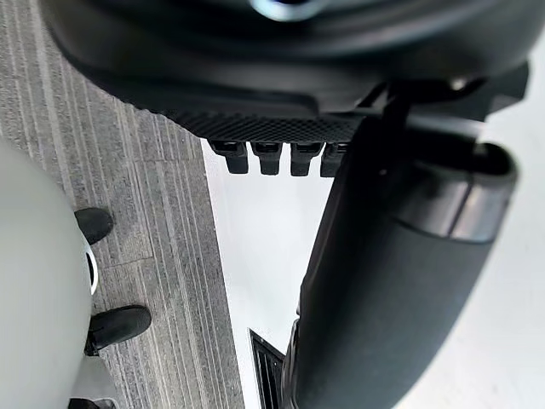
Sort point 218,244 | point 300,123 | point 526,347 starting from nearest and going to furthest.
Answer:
1. point 300,123
2. point 526,347
3. point 218,244

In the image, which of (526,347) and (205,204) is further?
(205,204)

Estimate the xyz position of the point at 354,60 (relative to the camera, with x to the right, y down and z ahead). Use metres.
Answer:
(0.012, -0.026, 0.043)

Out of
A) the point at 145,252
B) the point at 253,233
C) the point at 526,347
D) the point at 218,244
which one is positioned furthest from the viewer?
the point at 218,244

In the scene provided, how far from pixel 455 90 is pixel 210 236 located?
653 mm

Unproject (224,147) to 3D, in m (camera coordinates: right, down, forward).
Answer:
(-0.027, -0.031, 0.116)

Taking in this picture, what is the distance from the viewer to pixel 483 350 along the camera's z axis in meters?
0.194

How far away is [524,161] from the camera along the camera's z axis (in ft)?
0.515

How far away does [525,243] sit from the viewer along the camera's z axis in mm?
163

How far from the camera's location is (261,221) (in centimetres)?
45.6

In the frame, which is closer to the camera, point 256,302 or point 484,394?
point 484,394

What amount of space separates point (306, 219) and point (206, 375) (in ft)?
1.843

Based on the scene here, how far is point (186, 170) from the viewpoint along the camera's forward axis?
0.619 metres

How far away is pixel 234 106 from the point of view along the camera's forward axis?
54 millimetres

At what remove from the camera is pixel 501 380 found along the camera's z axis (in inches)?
7.32

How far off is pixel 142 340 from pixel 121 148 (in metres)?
0.425

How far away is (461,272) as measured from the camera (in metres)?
0.046

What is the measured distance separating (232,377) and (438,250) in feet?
2.634

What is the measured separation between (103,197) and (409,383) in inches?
24.54

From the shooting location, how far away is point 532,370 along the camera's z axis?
16.9 centimetres

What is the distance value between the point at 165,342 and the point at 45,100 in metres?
0.555

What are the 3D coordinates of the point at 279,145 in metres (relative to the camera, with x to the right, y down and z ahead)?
(-0.002, -0.031, 0.113)

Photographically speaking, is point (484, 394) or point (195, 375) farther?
point (195, 375)
